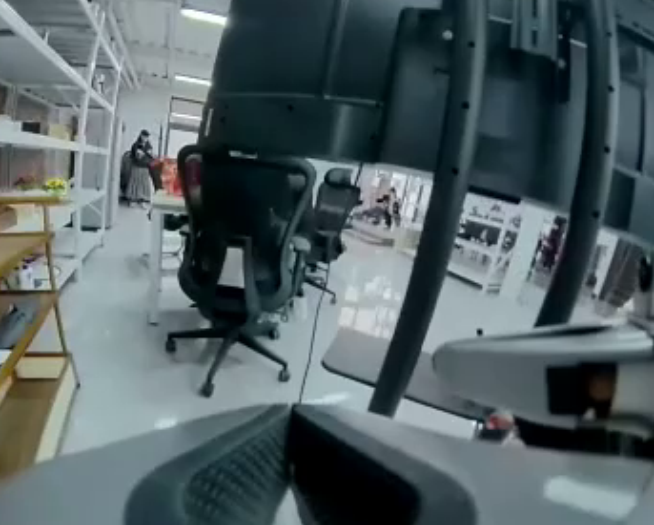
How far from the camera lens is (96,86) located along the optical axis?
1.71 metres

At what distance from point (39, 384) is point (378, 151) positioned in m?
1.36

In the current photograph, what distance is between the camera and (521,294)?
391.7 cm

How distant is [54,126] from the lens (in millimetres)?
1080

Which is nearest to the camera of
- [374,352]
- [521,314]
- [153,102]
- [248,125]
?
[248,125]

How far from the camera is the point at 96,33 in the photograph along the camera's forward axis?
4.061 ft

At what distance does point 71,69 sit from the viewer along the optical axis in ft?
3.42

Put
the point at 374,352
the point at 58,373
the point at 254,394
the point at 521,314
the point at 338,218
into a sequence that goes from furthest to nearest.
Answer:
1. the point at 521,314
2. the point at 338,218
3. the point at 254,394
4. the point at 58,373
5. the point at 374,352

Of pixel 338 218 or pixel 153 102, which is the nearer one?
pixel 338 218

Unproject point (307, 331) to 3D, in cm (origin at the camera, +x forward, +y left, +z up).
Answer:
(188.5, 12.1, -45.8)

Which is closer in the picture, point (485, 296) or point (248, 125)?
point (248, 125)

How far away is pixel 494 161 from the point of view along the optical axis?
1.418 feet

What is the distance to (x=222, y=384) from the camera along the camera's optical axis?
3.931 feet

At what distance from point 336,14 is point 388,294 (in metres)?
2.64

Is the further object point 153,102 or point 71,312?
point 153,102

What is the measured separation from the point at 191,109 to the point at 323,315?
4.33m

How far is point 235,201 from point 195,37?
11.992 feet

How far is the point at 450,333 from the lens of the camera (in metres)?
2.34

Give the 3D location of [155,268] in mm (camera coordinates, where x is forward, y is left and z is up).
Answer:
(1417, 943, -33)

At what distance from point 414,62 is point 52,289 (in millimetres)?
1244

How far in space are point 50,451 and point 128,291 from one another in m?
1.45

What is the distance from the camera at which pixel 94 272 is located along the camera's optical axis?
189.1 centimetres

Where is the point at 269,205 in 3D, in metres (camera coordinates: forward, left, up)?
(1.027, 0.206, 0.211)
